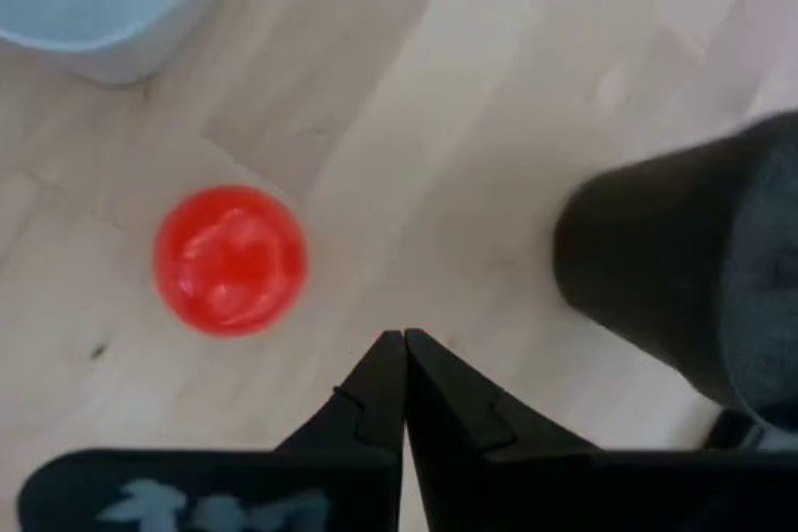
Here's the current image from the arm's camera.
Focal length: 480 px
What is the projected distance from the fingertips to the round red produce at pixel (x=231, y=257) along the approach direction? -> 5.1 cm
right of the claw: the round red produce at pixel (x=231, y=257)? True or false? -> False
